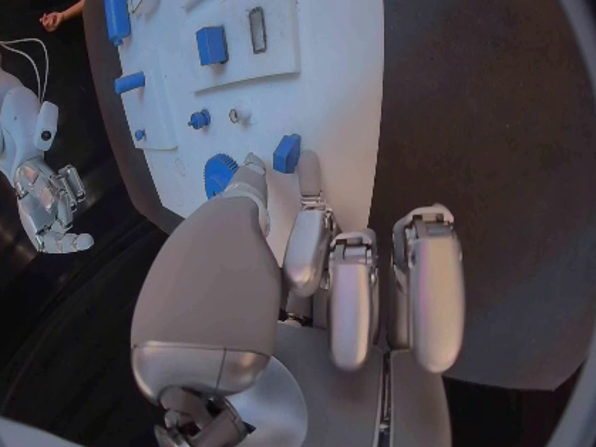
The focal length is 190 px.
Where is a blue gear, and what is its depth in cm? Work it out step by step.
Position in the image: (219, 170)
Endpoints: (206, 192), (228, 155)
Size in the image = √((228 − 206)² + (192 − 155)²) = 43 px
Physical size ≈ 4.3 cm
Distance from the camera = focal length × physical size / size in the image = 190 × 4.3 / 43 = 19.0 cm
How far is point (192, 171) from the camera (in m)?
0.24
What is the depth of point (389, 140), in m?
0.11
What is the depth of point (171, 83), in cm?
18.4
